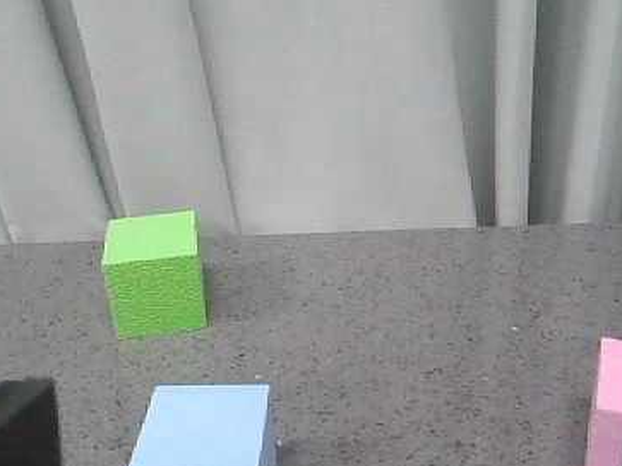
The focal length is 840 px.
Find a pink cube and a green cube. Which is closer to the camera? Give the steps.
Pink cube: at (621, 357), depth ≈ 44.2 cm
Green cube: at (153, 259), depth ≈ 54.4 cm
Comparison: 44.2 < 54.4
Closer to the camera: pink cube
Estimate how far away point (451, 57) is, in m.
0.62
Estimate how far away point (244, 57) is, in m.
0.64
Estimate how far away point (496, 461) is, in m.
0.46
